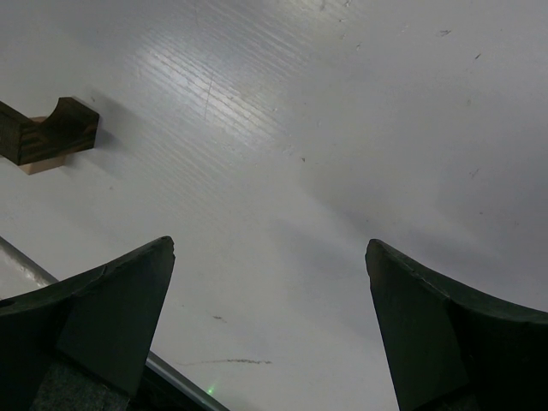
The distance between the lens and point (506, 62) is 16.3 centimeters.
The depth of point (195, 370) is 31.5 centimeters.
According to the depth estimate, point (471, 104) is 17.3 centimeters from the camera.
